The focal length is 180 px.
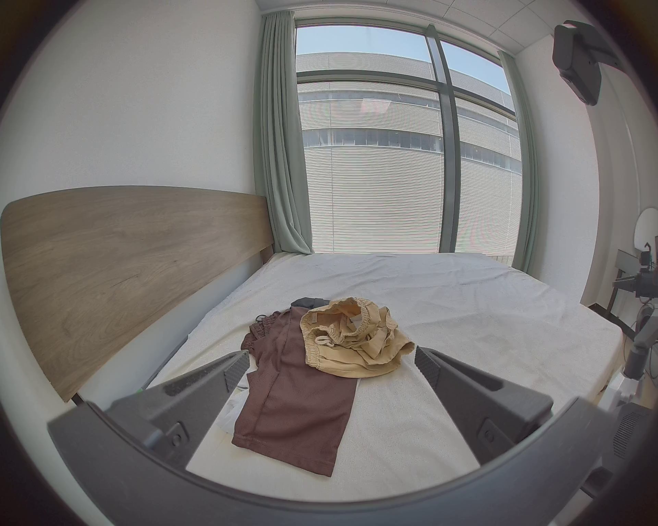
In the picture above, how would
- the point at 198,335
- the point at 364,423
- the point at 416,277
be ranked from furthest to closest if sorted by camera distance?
1. the point at 416,277
2. the point at 198,335
3. the point at 364,423

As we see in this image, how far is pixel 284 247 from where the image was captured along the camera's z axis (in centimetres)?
139.2

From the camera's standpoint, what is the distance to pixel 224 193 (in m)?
0.78

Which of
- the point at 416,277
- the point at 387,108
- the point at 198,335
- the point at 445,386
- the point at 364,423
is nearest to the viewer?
the point at 445,386

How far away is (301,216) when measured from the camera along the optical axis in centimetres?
136.4

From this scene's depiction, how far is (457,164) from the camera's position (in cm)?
122.5

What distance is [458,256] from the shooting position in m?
1.33

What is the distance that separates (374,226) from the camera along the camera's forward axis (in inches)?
59.17

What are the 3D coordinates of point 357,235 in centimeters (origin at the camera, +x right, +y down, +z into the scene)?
(24.4, -24.2, 151.9)

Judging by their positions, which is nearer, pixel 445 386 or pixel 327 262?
pixel 445 386

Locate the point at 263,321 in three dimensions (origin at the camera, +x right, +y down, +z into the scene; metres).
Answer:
(-0.204, 0.179, 0.514)

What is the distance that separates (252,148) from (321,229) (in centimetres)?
87.5

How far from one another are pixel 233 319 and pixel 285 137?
1.30m

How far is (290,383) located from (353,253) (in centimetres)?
121.6

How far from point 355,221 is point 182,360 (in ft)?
4.69

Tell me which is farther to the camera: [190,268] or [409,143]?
[409,143]

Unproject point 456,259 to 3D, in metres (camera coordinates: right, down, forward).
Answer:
(1.009, -0.031, 1.221)

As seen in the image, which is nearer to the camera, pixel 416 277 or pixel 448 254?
pixel 416 277

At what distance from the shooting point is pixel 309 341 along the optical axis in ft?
1.32

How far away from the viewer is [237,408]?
0.25 metres

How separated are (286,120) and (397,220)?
123.7 centimetres

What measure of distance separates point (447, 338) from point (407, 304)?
221 mm

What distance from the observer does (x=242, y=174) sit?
3.464 ft
